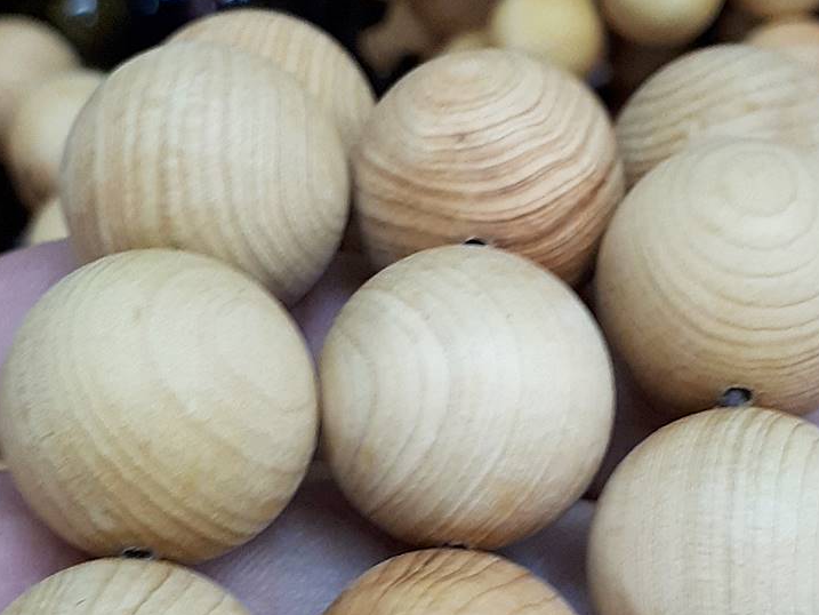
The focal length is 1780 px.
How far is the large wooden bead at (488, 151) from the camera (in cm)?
13.3
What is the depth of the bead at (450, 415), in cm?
12.0
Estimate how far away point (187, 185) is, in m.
0.11
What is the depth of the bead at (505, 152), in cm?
13.3
